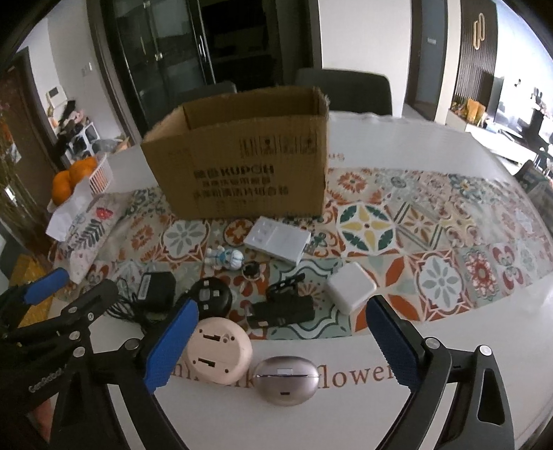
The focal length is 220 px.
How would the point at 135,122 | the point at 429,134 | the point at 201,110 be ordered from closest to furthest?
1. the point at 201,110
2. the point at 429,134
3. the point at 135,122

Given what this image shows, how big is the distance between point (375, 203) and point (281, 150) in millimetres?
183

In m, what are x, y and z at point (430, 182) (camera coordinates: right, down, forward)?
(0.303, -0.089, 0.343)

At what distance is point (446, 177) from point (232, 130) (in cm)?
43.2

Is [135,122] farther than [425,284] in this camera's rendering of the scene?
Yes

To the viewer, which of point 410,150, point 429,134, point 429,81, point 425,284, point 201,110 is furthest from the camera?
point 429,81

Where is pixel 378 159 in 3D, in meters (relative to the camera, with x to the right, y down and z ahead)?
(0.208, -0.136, 0.396)

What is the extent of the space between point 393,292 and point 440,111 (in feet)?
9.871

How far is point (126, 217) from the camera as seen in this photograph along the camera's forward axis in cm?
37.4

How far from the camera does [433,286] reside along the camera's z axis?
0.216 m

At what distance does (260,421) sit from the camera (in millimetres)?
149

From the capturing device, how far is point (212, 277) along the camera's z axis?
0.243 m

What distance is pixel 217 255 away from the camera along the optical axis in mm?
263

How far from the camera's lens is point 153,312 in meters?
0.223

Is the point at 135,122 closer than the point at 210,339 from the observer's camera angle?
No

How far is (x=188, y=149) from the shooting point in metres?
0.229

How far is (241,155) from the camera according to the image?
9.19 inches

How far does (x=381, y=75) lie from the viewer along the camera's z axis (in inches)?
23.81

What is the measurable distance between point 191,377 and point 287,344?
0.118 m

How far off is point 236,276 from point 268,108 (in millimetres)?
264

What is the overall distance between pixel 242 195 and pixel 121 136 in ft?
6.044

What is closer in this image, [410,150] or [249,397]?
[249,397]

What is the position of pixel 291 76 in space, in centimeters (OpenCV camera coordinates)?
(10.2, -109.3, 132.3)
